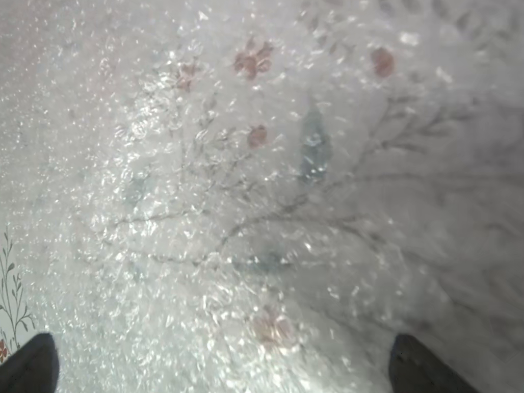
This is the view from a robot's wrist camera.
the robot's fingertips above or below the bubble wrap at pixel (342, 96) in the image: below
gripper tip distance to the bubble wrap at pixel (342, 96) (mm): 84
